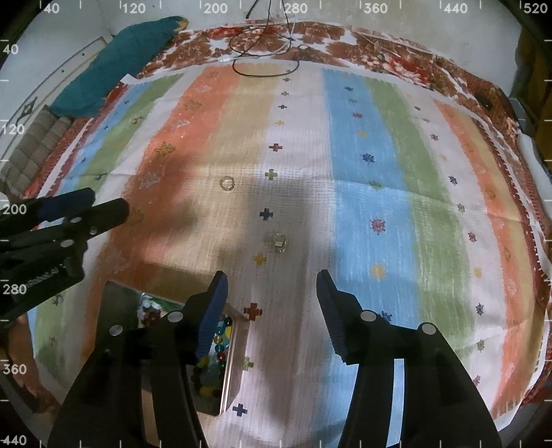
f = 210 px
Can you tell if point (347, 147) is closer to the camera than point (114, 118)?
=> Yes
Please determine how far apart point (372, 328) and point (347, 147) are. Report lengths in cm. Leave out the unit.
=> 29.5
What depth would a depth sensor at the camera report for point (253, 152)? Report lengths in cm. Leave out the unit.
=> 30.0
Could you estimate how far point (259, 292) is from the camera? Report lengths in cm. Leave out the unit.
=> 21.8
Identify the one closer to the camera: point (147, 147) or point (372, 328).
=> point (372, 328)
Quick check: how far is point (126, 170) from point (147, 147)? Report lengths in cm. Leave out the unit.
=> 5.8
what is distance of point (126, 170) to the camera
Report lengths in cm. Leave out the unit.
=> 29.7
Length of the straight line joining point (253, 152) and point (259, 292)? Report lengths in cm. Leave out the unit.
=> 19.8
